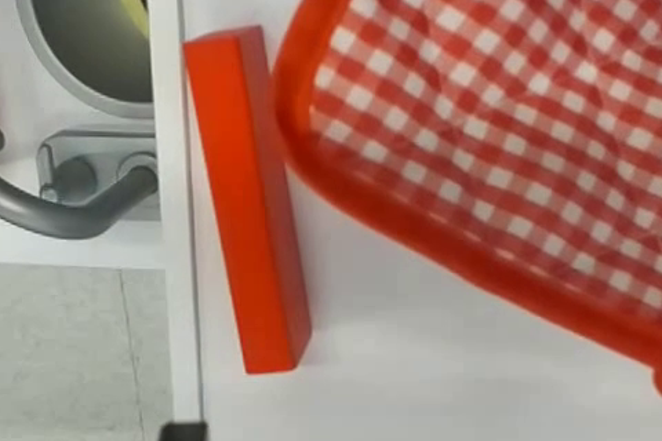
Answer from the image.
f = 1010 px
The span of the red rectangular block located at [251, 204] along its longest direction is 9 centimetres.
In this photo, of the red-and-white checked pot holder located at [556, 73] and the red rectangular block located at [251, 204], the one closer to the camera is the red-and-white checked pot holder.
